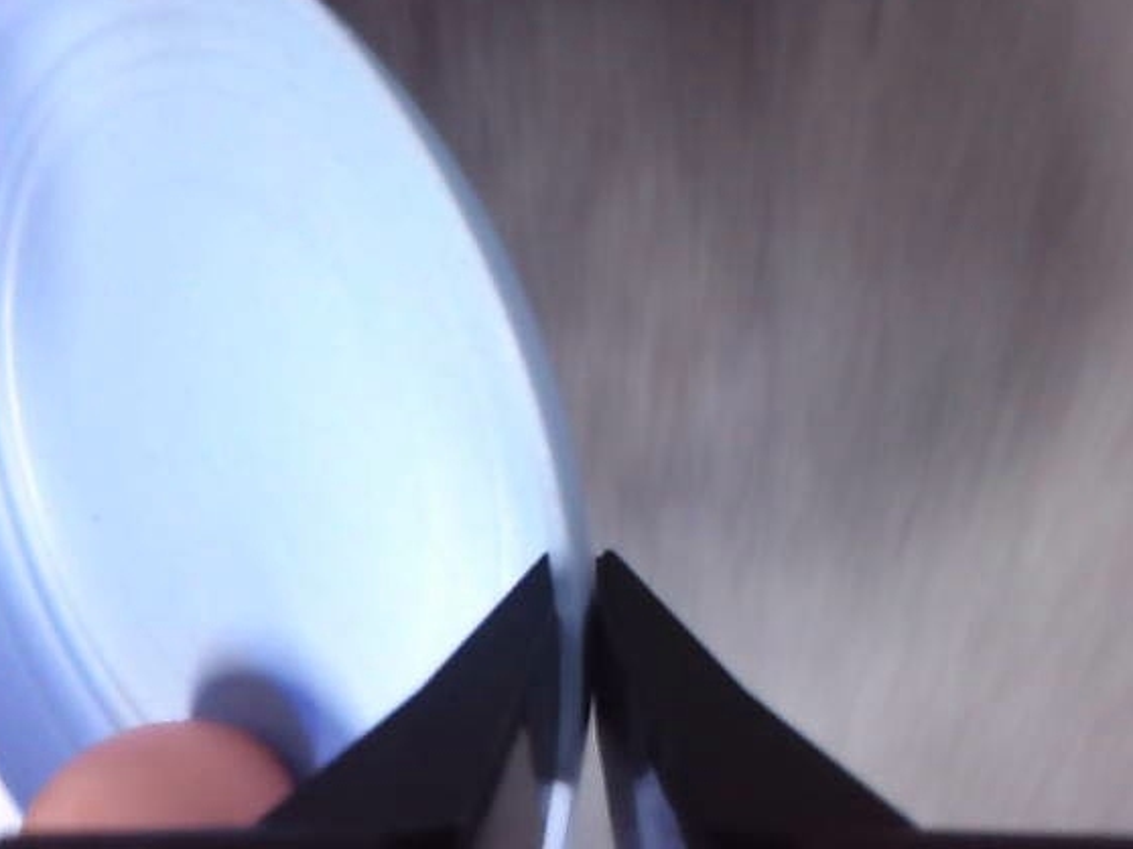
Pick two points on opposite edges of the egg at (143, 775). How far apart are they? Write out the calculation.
Real span: about 4.4 cm
Edges: (52, 778), (287, 772)
Apparent span = sqrt((287 - 52)^2 + (778 - 772)^2) = 235 px
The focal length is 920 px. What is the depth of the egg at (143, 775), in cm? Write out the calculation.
Depth = focal length * real span / apparent span = 920 * 4.4 / 235 = 17.2 cm
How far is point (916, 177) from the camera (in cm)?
19.1
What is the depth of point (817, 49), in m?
0.20
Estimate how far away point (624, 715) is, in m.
0.09
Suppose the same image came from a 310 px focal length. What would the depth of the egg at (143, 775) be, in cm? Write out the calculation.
Depth = focal length * real span / apparent span = 310 * 4.4 / 235 = 5.8 cm
